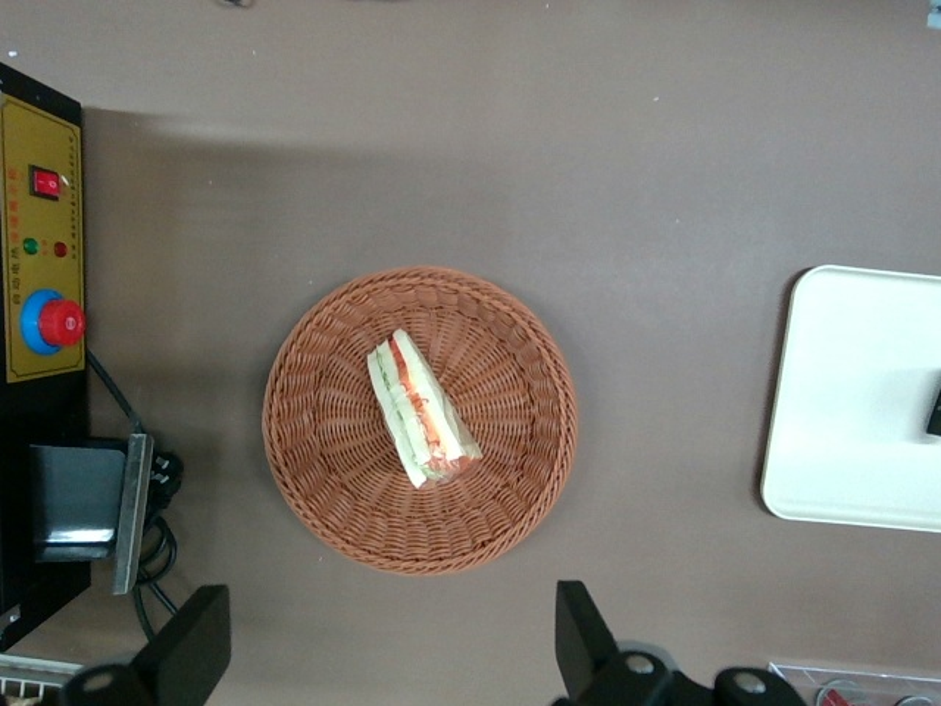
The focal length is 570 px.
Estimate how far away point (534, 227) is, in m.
0.566
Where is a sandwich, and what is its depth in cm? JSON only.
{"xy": [419, 411], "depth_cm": 48.3}
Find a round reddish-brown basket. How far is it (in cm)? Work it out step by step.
Location: (318, 486)
Edge pixels: (262, 421), (577, 421)
Size in pixels = 577 - 262 = 315 px
Actual size ~ 29.2 cm
Depth = focal length * actual size / size in pixels = 570 * 29.2 / 315 = 52.8 cm
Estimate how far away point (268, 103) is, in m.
0.550
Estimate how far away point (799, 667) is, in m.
0.621
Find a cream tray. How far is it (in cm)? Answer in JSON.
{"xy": [853, 441], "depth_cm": 59.3}
